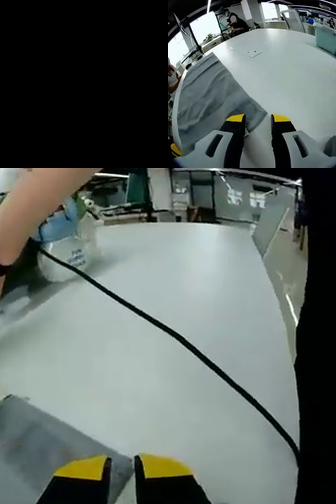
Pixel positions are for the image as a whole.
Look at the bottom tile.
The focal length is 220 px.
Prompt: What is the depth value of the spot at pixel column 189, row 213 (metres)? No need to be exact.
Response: 5.56 m

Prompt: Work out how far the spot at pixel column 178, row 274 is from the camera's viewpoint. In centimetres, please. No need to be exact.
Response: 41 cm

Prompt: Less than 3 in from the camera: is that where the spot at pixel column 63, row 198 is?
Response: no

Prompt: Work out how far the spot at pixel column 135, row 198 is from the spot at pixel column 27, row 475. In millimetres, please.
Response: 1708 mm

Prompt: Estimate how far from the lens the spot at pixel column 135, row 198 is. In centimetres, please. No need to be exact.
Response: 137 cm

